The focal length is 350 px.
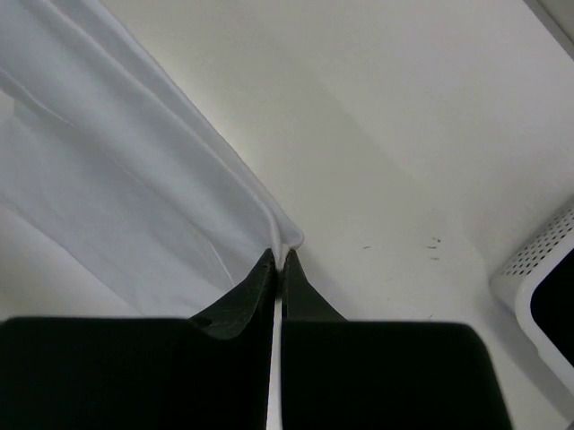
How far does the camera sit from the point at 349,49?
0.41 meters

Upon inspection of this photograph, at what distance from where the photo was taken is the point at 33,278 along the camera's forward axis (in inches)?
14.85

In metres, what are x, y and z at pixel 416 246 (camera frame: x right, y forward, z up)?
(0.146, 0.422, -0.041)

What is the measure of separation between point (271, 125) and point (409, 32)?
8.02 inches

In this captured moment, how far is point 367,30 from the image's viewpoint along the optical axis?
41.5cm

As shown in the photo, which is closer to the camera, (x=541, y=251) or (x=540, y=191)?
(x=541, y=251)

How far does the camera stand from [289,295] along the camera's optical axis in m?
0.09

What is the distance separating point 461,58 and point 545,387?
0.43 m

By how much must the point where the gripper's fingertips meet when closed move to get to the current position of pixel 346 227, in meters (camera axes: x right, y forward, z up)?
(0.066, 0.264, 0.002)

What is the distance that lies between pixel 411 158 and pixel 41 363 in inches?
16.89

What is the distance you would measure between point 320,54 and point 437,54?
14.4 centimetres

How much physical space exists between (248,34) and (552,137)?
39.7cm

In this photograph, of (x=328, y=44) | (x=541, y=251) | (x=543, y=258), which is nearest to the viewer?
(x=543, y=258)

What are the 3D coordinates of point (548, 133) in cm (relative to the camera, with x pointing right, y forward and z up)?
(32.1, 44.0, 10.0)

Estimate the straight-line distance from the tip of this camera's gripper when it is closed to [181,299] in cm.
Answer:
27.0

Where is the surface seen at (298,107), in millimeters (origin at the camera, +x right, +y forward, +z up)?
(4, 405, 121)

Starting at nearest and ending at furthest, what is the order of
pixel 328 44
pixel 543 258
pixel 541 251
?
pixel 543 258, pixel 541 251, pixel 328 44

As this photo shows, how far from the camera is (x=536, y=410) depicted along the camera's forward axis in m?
0.44

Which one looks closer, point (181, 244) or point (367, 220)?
point (181, 244)

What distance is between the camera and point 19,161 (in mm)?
361

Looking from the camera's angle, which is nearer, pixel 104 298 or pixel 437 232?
pixel 104 298

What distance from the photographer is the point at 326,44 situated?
1.343ft

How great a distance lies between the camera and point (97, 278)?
1.257 ft

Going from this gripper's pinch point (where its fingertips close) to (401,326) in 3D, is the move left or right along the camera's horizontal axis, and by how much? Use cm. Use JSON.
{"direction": "right", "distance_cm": 1.6}

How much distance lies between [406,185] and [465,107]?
0.12m

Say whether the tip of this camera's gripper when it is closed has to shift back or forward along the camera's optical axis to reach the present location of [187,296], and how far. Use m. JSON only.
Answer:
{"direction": "forward", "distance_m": 0.230}

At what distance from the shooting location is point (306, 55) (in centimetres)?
40.7
